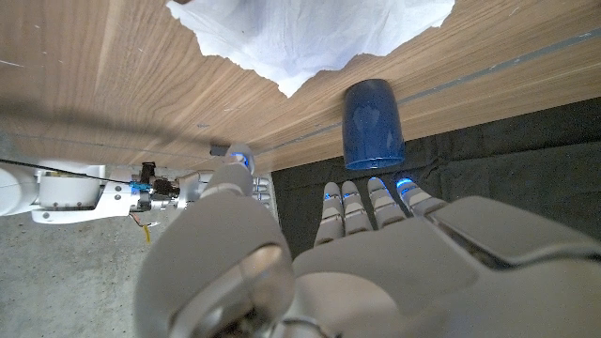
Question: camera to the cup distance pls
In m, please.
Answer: roughly 0.279 m

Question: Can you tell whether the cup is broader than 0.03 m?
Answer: yes

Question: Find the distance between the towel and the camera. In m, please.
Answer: roughly 0.201 m

